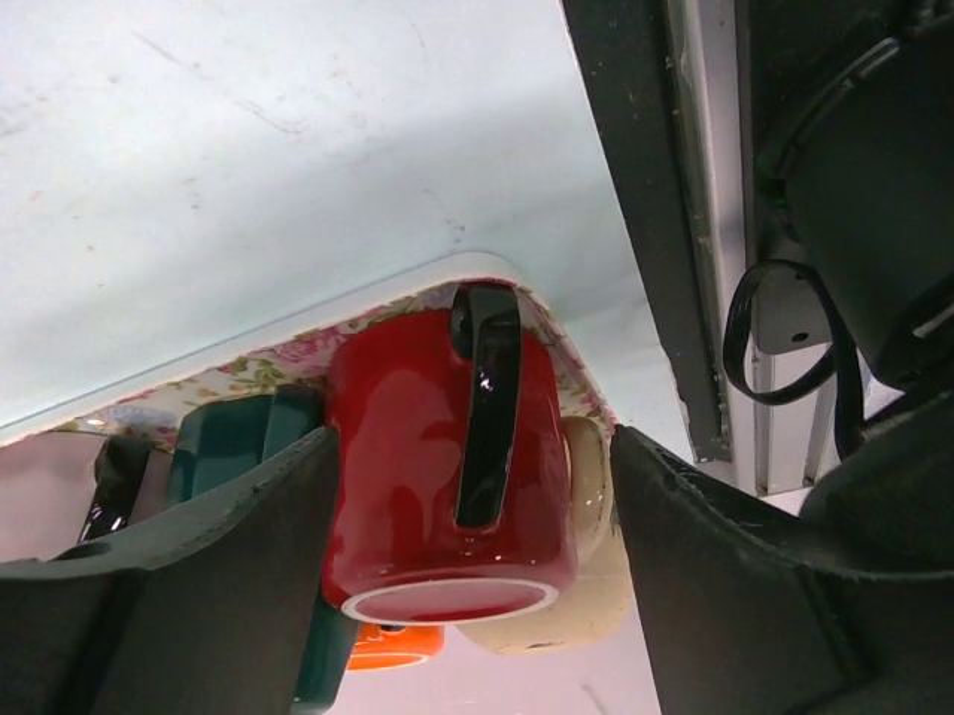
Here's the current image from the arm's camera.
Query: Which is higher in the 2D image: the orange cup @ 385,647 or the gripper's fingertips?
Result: The gripper's fingertips
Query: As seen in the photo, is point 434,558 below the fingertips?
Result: Yes
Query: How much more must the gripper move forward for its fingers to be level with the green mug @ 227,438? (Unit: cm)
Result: Around 4.0 cm
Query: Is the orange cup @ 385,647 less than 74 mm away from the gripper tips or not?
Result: No
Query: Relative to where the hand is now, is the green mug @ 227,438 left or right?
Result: Left
